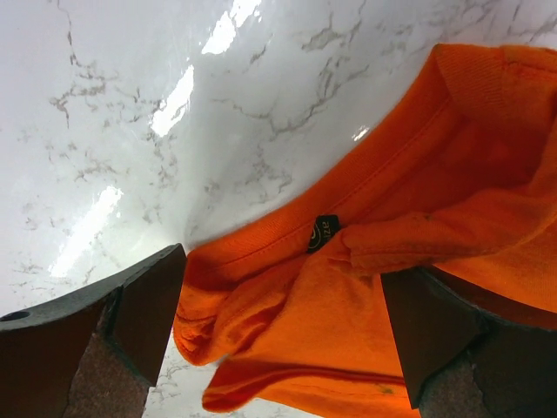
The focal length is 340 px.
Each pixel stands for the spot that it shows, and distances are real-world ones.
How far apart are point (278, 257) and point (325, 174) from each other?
0.042 m

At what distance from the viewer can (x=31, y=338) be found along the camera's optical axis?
0.060 meters

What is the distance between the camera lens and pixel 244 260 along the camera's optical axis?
153 millimetres

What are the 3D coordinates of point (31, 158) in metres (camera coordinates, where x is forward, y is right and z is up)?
(0.139, -0.104, 0.022)

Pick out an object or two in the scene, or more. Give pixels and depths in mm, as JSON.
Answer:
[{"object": "orange t-shirt", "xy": [418, 200], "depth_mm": 127}]

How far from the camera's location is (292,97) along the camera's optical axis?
120 mm

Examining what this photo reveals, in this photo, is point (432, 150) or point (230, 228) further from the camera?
point (230, 228)

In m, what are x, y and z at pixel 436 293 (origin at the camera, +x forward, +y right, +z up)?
(0.094, 0.042, -0.023)

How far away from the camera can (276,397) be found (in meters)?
0.195

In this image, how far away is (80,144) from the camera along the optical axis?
0.442 ft

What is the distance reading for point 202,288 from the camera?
0.158m

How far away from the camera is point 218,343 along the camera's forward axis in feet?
0.529

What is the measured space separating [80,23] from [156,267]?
0.086 meters

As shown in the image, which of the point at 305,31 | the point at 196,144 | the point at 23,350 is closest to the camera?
the point at 23,350

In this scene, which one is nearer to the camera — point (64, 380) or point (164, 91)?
point (64, 380)

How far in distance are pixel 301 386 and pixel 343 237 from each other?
10.8cm

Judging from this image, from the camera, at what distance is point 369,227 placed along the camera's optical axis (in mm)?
125
